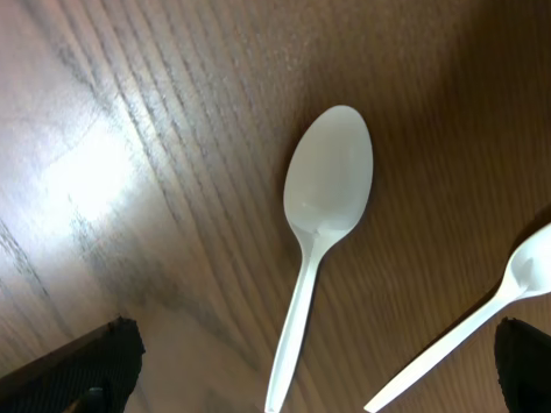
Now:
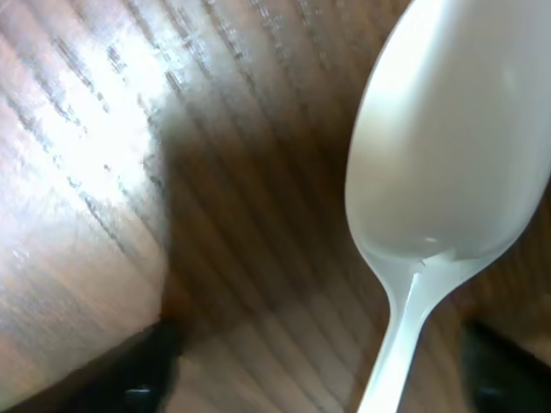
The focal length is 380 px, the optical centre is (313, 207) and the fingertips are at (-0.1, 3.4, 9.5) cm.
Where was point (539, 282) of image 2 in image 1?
[377, 256]
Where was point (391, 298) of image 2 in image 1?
[303, 251]
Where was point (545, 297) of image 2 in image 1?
[381, 265]
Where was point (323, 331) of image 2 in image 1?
[269, 275]
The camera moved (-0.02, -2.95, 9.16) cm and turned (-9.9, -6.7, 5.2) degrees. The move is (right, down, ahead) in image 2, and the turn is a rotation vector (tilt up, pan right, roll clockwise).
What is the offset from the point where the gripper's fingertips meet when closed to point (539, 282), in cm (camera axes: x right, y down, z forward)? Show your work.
Match in image 1: (377, 256)
Lens distortion: small
With the camera's turn undone = (377, 256) rotated by (9.9, 6.7, -5.2) degrees = (425, 182)
Shift in x = 425 - 539 = -114 px
Pixels from centre = 425 - 313 = 112 px
Depth = (focal length * move right - pixels from centre * move ahead) / shift = (380 * (-0.02) - 112 * 9.16) / (-114) = (-7.6 - 1025.92) / (-114) = -1033.52 / (-114) = 9.1 cm
Right of the camera = (x - centre x) * depth / focal length = (539 - 313) * 9.1 / 380 = 5.4 cm
Down from the camera = (y - centre y) * depth / focal length = (282 - 207) * 9.1 / 380 = 1.8 cm
From the fingertips = (right, down, depth) - fingertips = (5.4, 1.8, 9.1) - (-0.1, 3.4, 9.5) = (5.5, -1.6, -0.4) cm
Would the fingertips close on that exact spot? no
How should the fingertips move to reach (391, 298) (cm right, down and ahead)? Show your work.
Match in image 1: (303, 251)
Lens distortion: small
With the camera's turn undone = (303, 251) rotated by (9.9, 6.7, -5.2) degrees = (349, 184)
Shift in y = 184 - 298 = -114 px
Pixels from centre = 184 - 207 = -23 px
Depth = (focal length * move down - pixels from centre * move ahead) / shift = (380 * (-2.95) - (-23) * 9.16) / (-114) = (-1121 - (-210.68)) / (-114) = -910.32 / (-114) = 8.0 cm
Right of the camera = (x - centre x) * depth / focal length = (391 - 313) * 8.0 / 380 = 1.6 cm
Down from the camera = (y - centre y) * depth / focal length = (298 - 207) * 8.0 / 380 = 1.9 cm
From the fingertips = (right, down, depth) - fingertips = (1.6, 1.9, 8.0) - (-0.1, 3.4, 9.5) = (1.7, -1.5, -1.5) cm
Would the fingertips close on that exact spot? no
